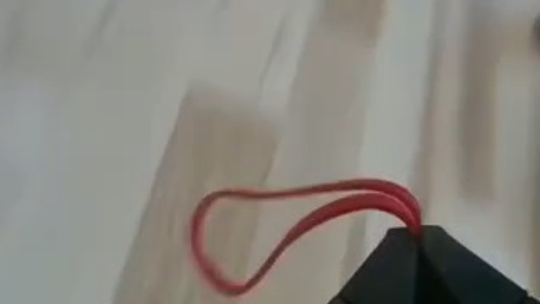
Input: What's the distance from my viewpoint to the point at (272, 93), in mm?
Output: 271 mm
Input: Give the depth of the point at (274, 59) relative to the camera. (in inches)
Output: 11.0 in
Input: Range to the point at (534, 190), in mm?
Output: 315 mm
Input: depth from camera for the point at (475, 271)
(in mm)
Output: 79 mm
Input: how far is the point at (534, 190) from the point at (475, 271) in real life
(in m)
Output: 0.271 m
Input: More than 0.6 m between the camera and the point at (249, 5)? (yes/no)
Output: no
